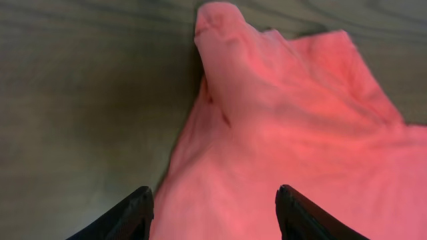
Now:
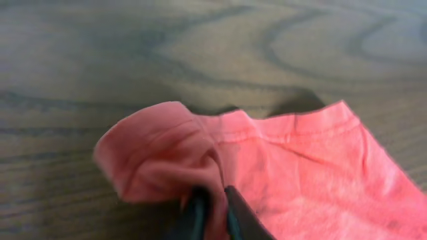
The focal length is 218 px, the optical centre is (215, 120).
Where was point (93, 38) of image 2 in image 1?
out of view
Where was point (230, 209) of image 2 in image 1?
on the gripper
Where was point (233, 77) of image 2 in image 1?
[274, 8]
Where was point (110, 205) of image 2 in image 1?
[198, 67]
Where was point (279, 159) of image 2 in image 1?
[297, 65]
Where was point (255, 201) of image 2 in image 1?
[278, 84]
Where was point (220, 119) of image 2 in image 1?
[263, 32]
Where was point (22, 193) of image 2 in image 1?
[157, 50]
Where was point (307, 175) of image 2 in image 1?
[314, 79]
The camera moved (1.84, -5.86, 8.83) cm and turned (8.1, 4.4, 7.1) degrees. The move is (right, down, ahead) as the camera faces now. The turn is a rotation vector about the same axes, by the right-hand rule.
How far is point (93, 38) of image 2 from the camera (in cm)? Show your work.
Same point in image 1: out of view, so can't triangulate
Depth: about 12.8 cm
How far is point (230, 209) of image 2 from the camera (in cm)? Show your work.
Same point in image 1: it moves with the camera, so can't triangulate
Depth: about 7.1 cm
